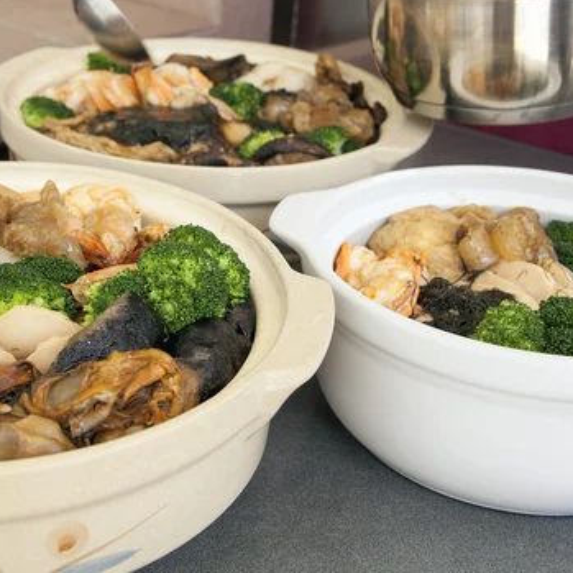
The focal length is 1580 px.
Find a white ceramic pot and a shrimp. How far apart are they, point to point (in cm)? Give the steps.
White ceramic pot: pixel (209, 179), depth: about 94.1 cm
Shrimp: pixel (96, 91), depth: about 110.4 cm
Offset across the image: about 10.2 cm
Depth offset = 110.4 - 94.1 = 16.3 cm
Total distance = sqrt(offset across the image^2 + depth offset^2) = sqrt(10.2^2 + 16.3^2) = 19.2 cm
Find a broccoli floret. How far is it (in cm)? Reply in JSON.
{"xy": [4, 296], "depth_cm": 79.2}
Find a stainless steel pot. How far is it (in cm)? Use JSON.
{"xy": [506, 22], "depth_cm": 91.8}
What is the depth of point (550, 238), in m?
0.91
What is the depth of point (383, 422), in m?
0.79
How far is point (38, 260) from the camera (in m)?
0.83
